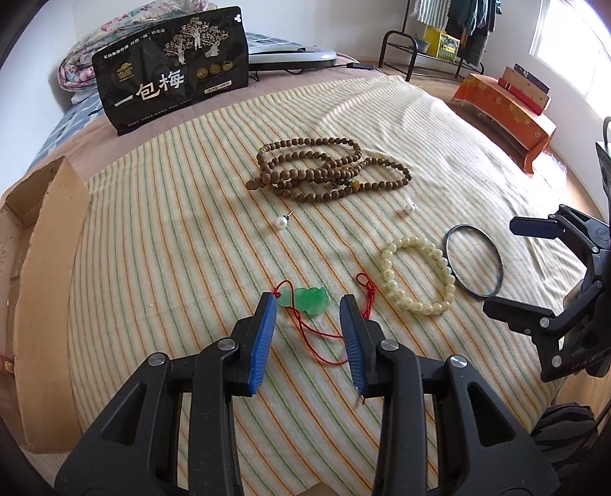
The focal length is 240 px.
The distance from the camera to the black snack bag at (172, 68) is 9.0 inches.
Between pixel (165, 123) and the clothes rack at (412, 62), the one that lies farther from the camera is the clothes rack at (412, 62).
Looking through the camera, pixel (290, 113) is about 9.9 inches away.
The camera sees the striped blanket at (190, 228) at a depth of 6.2 inches.
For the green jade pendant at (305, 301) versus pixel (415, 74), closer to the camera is the green jade pendant at (305, 301).
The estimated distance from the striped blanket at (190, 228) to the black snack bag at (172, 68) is 10.7 inches.
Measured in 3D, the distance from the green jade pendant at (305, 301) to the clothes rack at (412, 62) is 73.9 inches.
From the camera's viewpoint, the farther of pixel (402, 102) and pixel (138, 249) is pixel (402, 102).
